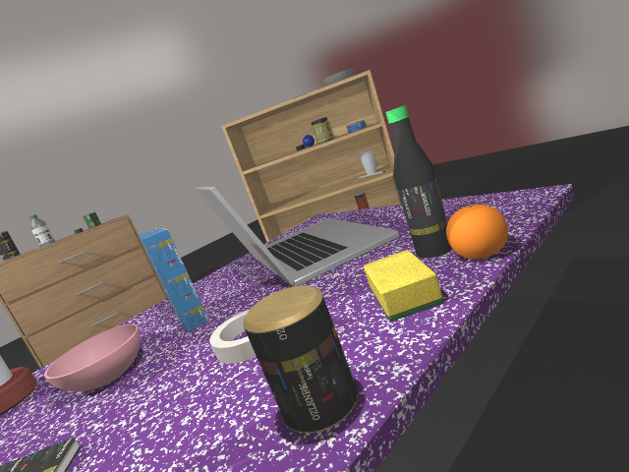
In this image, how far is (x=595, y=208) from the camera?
2.16 metres

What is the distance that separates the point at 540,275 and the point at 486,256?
1420 millimetres

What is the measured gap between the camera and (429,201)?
1.883 feet

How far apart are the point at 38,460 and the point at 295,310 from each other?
0.35m

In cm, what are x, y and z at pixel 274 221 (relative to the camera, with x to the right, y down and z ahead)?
(-20.3, -7.3, 196.2)

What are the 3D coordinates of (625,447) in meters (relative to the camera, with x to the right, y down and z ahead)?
(0.723, 0.492, 0.892)

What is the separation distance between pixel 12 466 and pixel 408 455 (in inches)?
37.33

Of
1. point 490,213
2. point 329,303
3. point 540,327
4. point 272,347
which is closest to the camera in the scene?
point 272,347

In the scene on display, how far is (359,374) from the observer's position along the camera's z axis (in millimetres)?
388

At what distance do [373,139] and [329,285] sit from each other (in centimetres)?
136.4

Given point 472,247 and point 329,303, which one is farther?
point 329,303

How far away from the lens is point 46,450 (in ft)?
1.39

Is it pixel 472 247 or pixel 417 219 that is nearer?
pixel 472 247

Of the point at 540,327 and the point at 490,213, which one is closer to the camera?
the point at 490,213

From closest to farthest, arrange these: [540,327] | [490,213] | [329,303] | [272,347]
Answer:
1. [272,347]
2. [490,213]
3. [329,303]
4. [540,327]

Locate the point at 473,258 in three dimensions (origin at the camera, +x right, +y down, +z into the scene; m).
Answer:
(0.218, 0.030, 0.528)

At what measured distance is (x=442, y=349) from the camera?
384 mm

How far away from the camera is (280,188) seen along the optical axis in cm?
195.7

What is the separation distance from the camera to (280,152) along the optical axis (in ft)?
6.25

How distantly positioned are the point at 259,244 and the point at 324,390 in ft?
1.17

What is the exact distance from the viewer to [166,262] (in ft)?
2.05

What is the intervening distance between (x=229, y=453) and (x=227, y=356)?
0.16m

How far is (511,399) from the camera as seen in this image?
1.13 m
